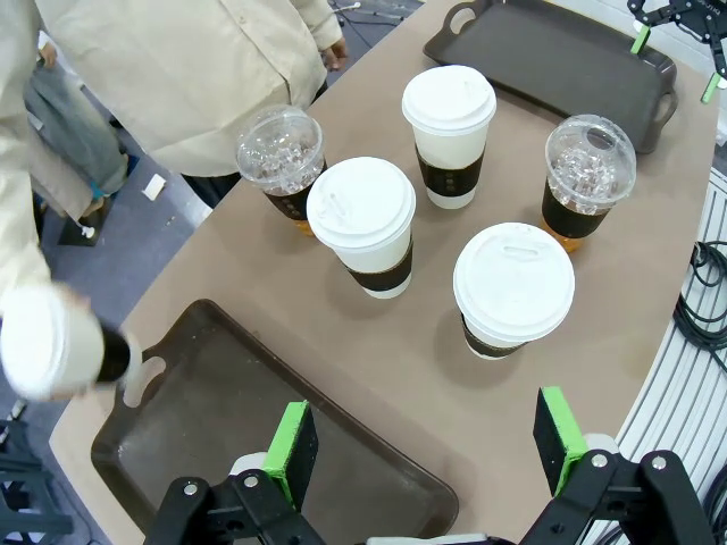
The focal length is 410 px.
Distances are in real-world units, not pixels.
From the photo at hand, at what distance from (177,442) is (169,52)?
0.510 m

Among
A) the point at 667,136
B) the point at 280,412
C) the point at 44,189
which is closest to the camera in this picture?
the point at 280,412

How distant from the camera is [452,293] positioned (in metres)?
0.456

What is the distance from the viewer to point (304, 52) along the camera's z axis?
1.950 ft

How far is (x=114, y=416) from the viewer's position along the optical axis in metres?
0.448

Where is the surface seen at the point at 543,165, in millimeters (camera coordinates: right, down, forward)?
(239, -150, 496)

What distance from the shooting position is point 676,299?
1.302 feet

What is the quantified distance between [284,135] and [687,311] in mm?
625

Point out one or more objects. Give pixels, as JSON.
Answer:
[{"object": "sixth white cup", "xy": [51, 340]}]

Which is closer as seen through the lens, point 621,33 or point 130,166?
point 621,33

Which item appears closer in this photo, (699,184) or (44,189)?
(699,184)

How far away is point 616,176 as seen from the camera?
30.4 centimetres

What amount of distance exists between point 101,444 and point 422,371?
427mm

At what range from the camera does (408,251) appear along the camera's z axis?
0.400 meters

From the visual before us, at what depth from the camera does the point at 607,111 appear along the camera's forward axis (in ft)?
1.662

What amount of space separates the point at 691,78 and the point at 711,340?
0.463 m

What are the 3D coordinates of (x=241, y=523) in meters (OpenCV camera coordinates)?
(-0.032, 0.064, 0.091)

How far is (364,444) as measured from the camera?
1.336ft
